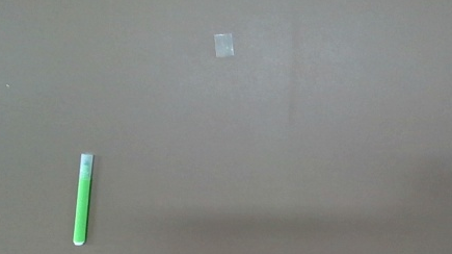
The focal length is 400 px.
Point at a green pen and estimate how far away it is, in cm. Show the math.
Position in the image: (87, 157)
Endpoints: (78, 245), (87, 153)
Apparent size = √((87 - 78)² + (245 - 153)²) = 92 px
Physical size ≈ 13.5 cm
Depth = focal length · physical size / apparent size = 400 · 13.5 / 92 = 58.7 cm
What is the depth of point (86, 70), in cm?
54.8
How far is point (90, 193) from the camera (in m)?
0.57
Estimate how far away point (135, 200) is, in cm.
57.5
